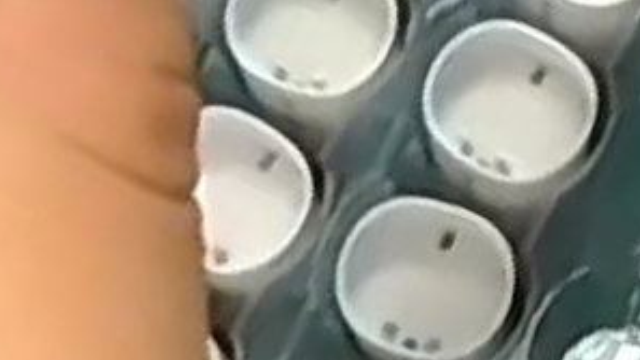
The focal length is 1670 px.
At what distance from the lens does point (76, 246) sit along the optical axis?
9.7 cm

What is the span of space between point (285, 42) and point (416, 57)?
27 mm

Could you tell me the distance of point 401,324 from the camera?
0.30m

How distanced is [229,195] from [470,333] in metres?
0.05

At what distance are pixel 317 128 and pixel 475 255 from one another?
1.46 inches

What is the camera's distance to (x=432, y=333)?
0.989 feet

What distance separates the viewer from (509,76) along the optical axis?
0.31m

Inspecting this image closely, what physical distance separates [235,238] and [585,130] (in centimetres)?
6.7

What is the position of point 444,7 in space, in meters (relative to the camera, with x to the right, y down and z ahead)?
(0.023, -0.032, 0.307)

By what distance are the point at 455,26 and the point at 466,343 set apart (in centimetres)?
5.8

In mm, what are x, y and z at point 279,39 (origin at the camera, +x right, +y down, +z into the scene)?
(-8, -26, 319)

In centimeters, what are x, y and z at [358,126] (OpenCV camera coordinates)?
(0.7, -1.0, 30.8)

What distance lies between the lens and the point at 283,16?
32.0cm

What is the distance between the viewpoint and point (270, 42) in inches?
12.58

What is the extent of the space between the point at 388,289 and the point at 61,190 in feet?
0.69

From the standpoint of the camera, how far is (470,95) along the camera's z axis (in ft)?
1.03

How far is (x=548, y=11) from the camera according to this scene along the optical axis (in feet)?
1.00

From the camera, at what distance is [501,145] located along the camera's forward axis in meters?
0.31
